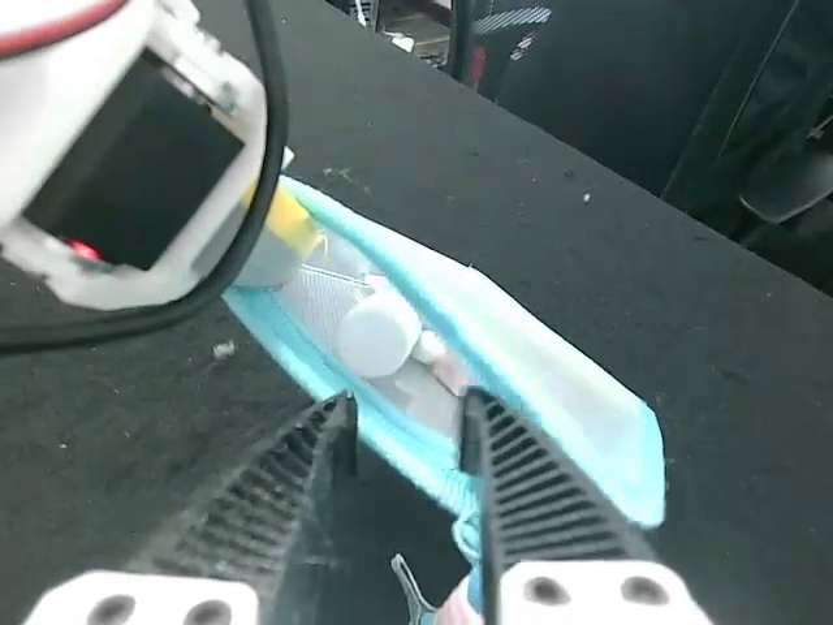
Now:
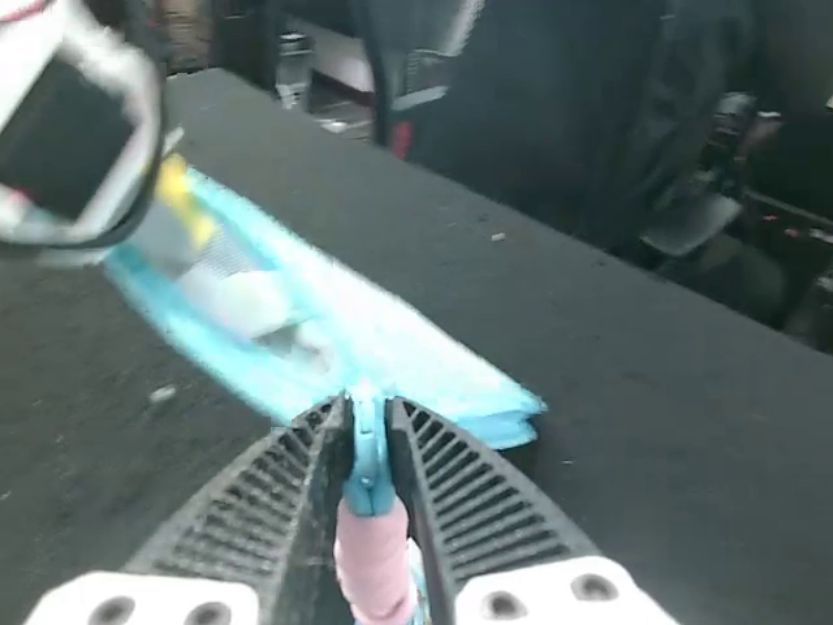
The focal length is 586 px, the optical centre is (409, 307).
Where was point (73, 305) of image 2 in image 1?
hidden
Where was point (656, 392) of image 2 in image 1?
[752, 396]
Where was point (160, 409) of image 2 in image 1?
[221, 365]
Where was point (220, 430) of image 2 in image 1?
[281, 396]
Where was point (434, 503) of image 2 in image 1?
on the gripper
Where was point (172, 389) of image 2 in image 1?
[234, 345]
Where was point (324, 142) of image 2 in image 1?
[402, 72]
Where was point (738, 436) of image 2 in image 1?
out of view
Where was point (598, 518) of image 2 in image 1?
[676, 536]
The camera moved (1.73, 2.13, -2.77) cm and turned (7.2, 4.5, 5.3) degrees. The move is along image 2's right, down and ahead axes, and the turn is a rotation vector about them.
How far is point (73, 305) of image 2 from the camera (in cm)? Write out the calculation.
Same point in image 1: hidden, so can't triangulate
Depth by eye ≈ 33.8 cm
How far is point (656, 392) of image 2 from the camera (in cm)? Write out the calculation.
Same point in image 1: (752, 396)
Lens distortion: small
With the camera's turn undone = (752, 396) rotated by (-7.2, -4.5, -5.3) degrees = (710, 438)
Shift in x = 710 - 656 = 54 px
Pixels from centre = 710 - 409 = 301 px
Depth = (focal length * move right - pixels from centre * move ahead) / shift = (586 * 1.73 - 301 * (-2.77)) / 54 = (1013.78 - (-833.77)) / 54 = 1847.55 / 54 = 34.2 cm
